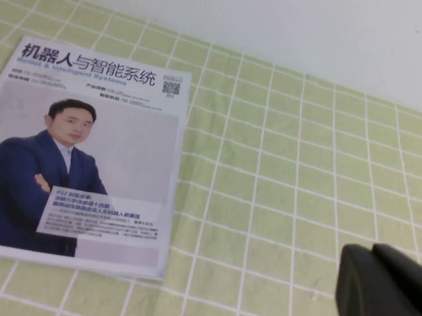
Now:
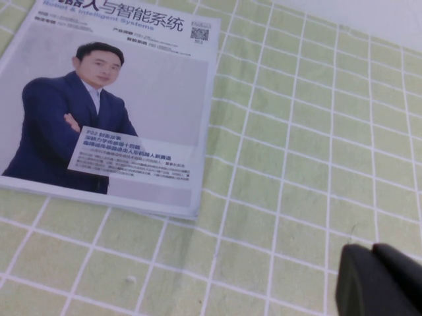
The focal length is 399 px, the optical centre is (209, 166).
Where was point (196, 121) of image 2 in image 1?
[166, 177]
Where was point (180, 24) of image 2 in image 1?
[153, 78]
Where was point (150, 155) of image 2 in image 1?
[119, 213]
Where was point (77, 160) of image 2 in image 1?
[46, 222]
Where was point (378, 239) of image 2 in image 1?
hidden
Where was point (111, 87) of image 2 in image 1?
[82, 145]
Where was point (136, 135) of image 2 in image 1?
[106, 193]
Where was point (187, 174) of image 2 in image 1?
[155, 233]
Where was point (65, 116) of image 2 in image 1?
[36, 176]
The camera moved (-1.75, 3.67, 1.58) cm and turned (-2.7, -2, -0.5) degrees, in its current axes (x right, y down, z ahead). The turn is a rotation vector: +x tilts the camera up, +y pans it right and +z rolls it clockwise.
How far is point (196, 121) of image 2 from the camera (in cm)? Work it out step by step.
In image 1: (166, 177)
Lens distortion: small
Corrected for the turn = (166, 177) rotated by (2.7, 2, 0.5) degrees = (180, 158)
Disparity in y = 158 - 121 = 37 px
Pixels from centre = 158 - 166 = -8 px
Depth = (focal length * move down - pixels from centre * move ahead) / disparity = (399 * 3.67 - (-8) * 1.58) / 37 = (1464.33 - (-12.64)) / 37 = 1476.97 / 37 = 39.9 cm
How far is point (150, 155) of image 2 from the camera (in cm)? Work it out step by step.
In image 1: (119, 213)
Lens distortion: small
Corrected for the turn = (119, 213) rotated by (2.7, 2, 0.5) degrees = (134, 193)
Disparity in y = 193 - 155 = 38 px
Pixels from centre = 193 - 166 = 27 px
Depth = (focal length * move down - pixels from centre * move ahead) / disparity = (399 * 3.67 - 27 * 1.58) / 38 = (1464.33 - 42.66) / 38 = 1421.67 / 38 = 37.4 cm
